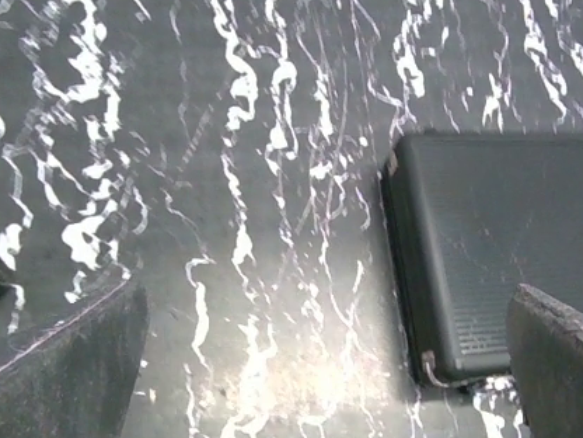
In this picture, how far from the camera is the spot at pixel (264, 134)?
Roughly 21.7 inches

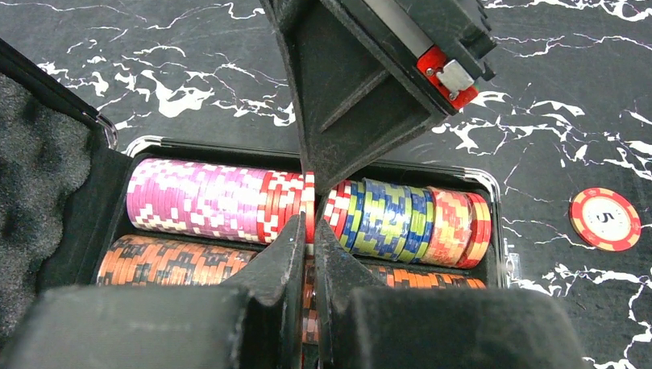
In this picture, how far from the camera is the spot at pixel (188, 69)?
Roughly 10.0 inches

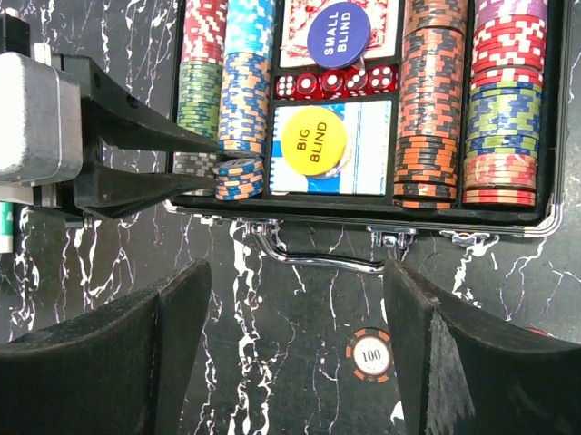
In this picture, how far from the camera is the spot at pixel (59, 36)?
Roughly 19.1 inches

